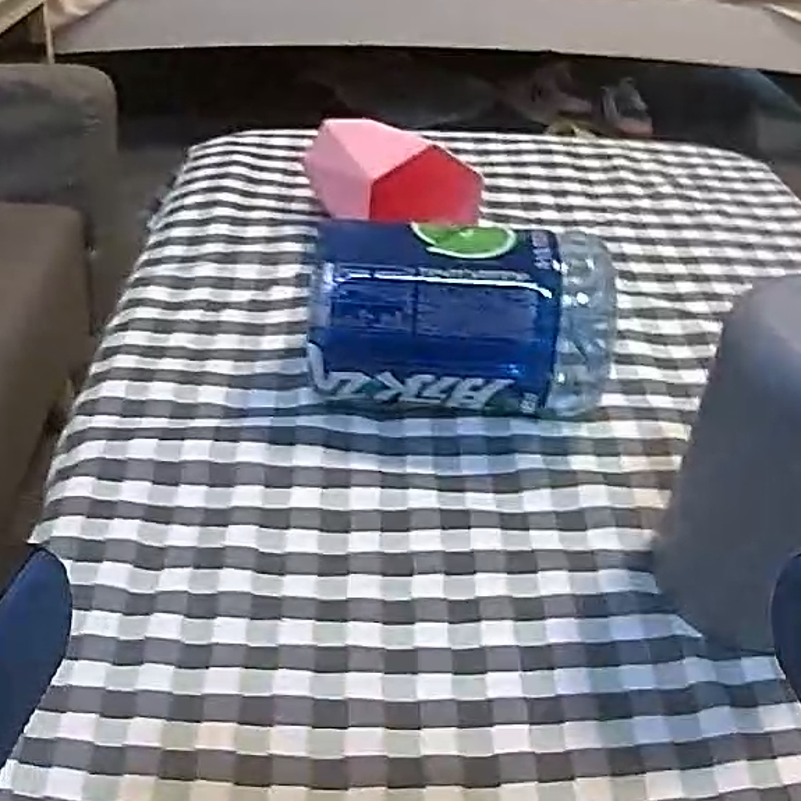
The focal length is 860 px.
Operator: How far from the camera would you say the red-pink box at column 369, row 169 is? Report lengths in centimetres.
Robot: That's 38.8 centimetres.
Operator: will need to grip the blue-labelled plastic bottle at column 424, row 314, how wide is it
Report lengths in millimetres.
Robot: Around 70 millimetres, I'd say.
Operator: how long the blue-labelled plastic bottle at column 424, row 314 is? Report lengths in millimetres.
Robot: Around 108 millimetres, longest side.
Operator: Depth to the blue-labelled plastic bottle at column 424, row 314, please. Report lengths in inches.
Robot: The camera is 11.7 inches from the blue-labelled plastic bottle at column 424, row 314.
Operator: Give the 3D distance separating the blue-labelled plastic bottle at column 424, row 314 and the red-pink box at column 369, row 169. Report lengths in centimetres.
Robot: Estimated: 11.4 centimetres.
